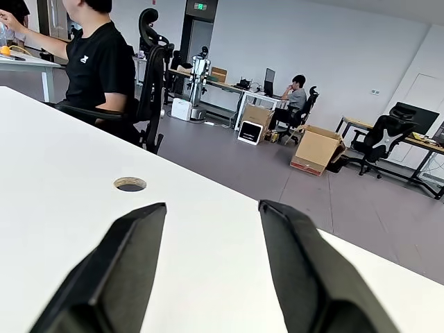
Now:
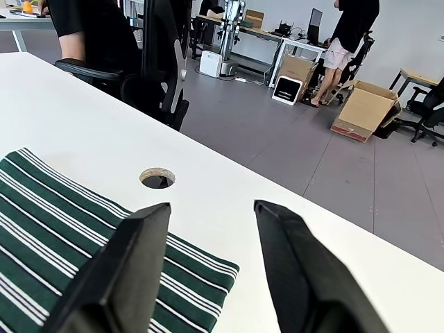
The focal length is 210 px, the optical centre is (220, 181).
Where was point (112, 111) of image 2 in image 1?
[88, 135]
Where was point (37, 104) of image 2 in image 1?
[16, 127]
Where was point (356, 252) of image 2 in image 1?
hidden
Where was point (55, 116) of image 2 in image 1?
[35, 137]
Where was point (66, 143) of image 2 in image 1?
[45, 157]
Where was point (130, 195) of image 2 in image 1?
[105, 196]
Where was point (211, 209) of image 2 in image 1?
[178, 207]
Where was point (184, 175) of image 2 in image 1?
[155, 183]
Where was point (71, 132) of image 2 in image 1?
[50, 149]
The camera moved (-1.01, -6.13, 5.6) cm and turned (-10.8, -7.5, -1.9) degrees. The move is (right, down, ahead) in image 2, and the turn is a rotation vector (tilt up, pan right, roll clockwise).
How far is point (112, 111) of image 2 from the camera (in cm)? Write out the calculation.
In image 1: (88, 135)
Lens distortion: small
Without the rotation = (88, 135) rotated by (10.8, 7.5, 1.9) degrees = (119, 92)
Parallax in y = 92 − 111 = -19 px
Pixels from centre = 92 − 181 = -89 px
Depth = (focal length × move down − pixels from centre × move ahead) ÷ parallax = (210 × (-6.13) − (-89) × 5.6) ÷ (-19) = (-1287.3 − (-498.4)) ÷ (-19) = -788.9 ÷ (-19) = 41.5 cm
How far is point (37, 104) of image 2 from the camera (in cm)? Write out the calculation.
In image 1: (16, 127)
Lens distortion: small
Without the rotation = (16, 127) rotated by (10.8, 7.5, 1.9) degrees = (55, 85)
Parallax in y = 85 − 104 = -19 px
Pixels from centre = 85 − 181 = -96 px
Depth = (focal length × move down − pixels from centre × move ahead) ÷ parallax = (210 × (-6.13) − (-96) × 5.6) ÷ (-19) = (-1287.3 − (-537.6)) ÷ (-19) = -749.7 ÷ (-19) = 39.5 cm
